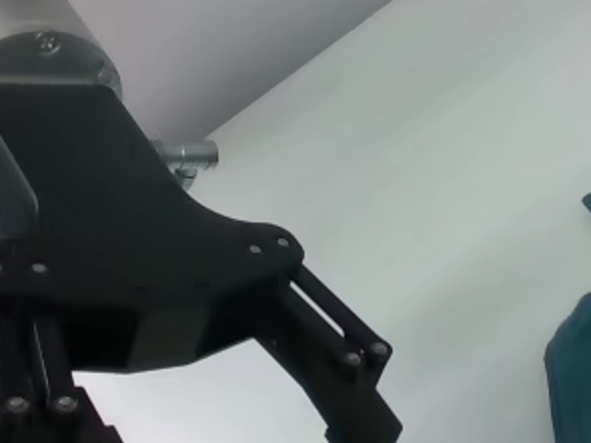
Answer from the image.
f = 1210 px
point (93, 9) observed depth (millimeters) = 801
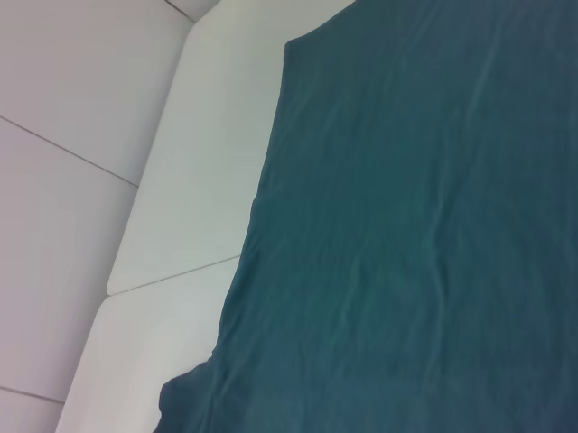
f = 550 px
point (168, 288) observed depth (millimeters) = 706
